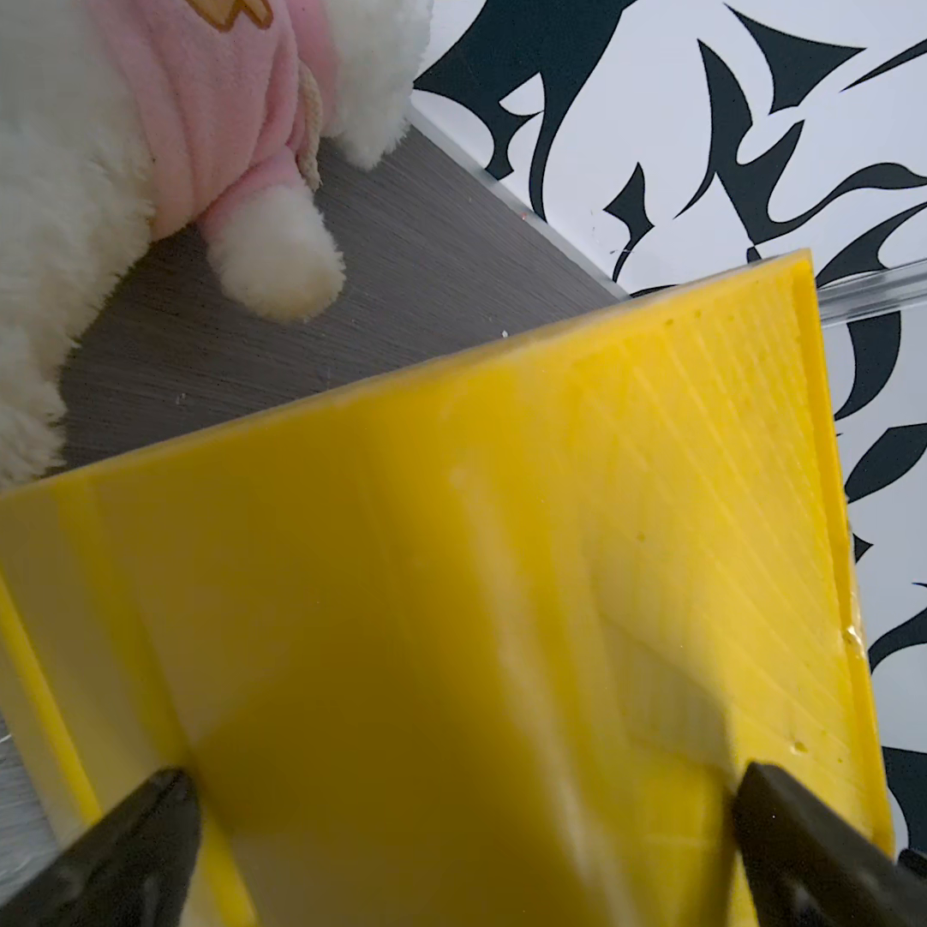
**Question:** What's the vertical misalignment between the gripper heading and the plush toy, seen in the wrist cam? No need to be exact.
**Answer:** A correction of 0.10 metres up.

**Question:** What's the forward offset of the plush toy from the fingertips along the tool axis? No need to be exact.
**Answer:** Something like 0.12 metres.

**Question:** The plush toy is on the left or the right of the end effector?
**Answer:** Left.

